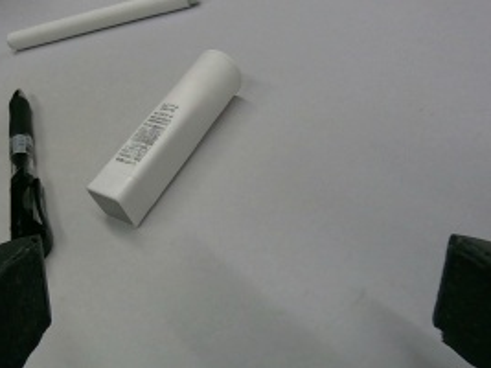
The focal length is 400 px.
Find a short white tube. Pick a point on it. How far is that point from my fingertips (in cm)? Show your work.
Where the fingertips would meet: pixel (235, 243), depth ≈ 11.2 cm
Short white tube: pixel (127, 188), depth ≈ 15.3 cm
Forward = object depth - fingertip depth = 15.3 - 11.2 = 4.1 cm
Right of the fingertips ≈ -3.8 cm
Down from the fingertips ≈ -1.9 cm
Distance = √(forward² + right² + down²) = √(4.1² + (-3.8)² + (-1.9)²) = 5.9 cm
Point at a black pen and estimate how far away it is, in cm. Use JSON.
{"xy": [30, 225], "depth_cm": 16.8}
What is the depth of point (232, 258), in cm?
14.3
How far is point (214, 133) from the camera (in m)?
0.186
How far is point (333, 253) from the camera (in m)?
0.134
